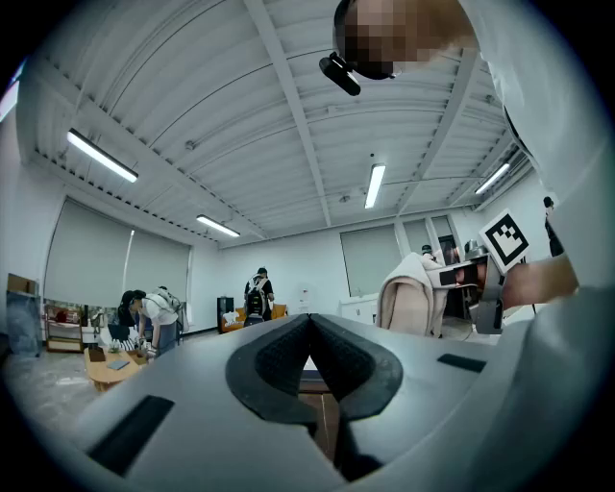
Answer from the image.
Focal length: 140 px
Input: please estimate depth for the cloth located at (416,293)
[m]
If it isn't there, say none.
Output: About 0.18 m
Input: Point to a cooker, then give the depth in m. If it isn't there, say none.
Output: none
